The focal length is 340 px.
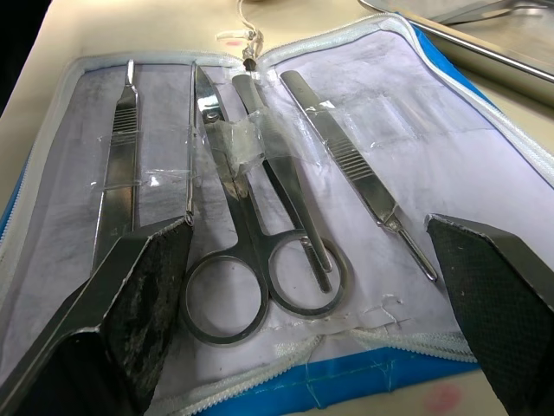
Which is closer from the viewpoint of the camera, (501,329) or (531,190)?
(501,329)

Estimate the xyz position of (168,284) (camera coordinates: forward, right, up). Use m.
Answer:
(0.085, -0.027, -0.020)

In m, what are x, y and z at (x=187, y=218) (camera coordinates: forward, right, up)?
(0.098, -0.026, -0.004)

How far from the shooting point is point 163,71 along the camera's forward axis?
0.538 feet

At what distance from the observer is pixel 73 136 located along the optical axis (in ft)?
0.421

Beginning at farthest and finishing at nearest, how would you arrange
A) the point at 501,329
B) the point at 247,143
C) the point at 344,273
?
1. the point at 247,143
2. the point at 344,273
3. the point at 501,329

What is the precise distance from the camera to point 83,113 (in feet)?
0.458

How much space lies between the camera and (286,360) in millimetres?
80

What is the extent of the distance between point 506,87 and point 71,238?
7.69 inches

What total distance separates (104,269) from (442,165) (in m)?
0.108

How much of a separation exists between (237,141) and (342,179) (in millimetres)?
41

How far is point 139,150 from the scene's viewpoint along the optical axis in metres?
0.126

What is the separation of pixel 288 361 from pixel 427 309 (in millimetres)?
39

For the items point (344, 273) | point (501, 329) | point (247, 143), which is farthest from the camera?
point (247, 143)

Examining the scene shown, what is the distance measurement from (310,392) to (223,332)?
0.025 metres

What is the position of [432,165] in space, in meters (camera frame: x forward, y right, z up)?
(0.117, 0.054, 0.014)

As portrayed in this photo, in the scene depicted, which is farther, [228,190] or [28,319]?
[228,190]

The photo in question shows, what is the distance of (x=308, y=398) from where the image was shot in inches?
3.00

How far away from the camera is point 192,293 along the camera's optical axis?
92mm

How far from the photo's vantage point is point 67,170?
0.379 feet

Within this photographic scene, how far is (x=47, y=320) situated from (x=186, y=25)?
0.197 m

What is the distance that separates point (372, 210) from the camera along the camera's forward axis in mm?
107

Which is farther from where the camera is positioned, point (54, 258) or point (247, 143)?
point (247, 143)
